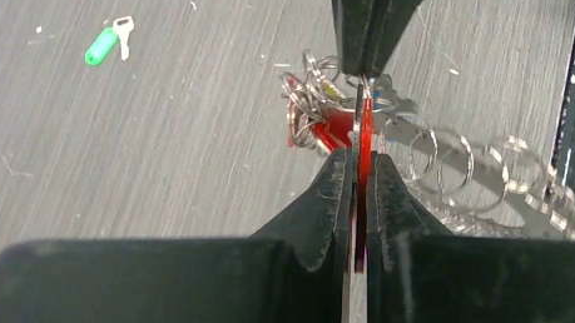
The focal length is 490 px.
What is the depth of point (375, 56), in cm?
14.5
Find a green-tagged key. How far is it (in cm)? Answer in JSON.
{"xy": [99, 50], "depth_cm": 55.6}
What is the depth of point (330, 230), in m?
0.09
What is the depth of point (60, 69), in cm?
56.4
